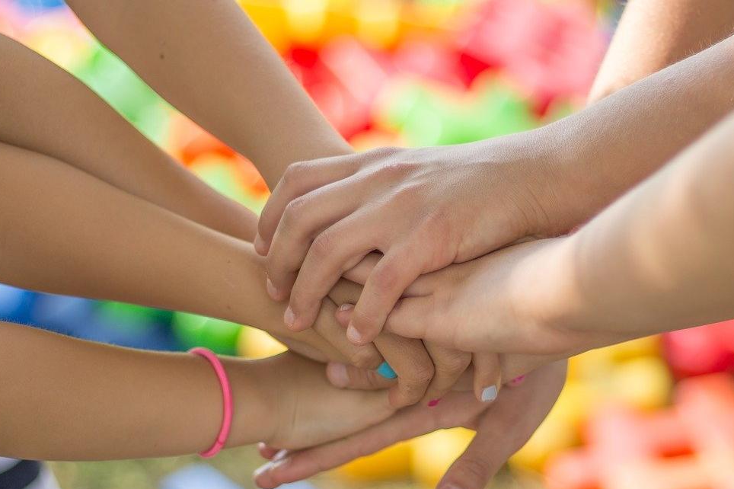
For my depth test, please say which of the spot at pixel [416, 168] and the spot at pixel [98, 321] is the farther object.
Answer:
The spot at pixel [98, 321]
Distance, the pink bracelet at [226, 401] to the spot at pixel [167, 11]?
Answer:
Around 216 millimetres
Tell me the distance from the camera to the pink bracelet at [226, 401].
Answer:
Around 809 millimetres
Guess how far the spot at pixel [167, 11] is from the lens.
Answer:
Around 827 millimetres
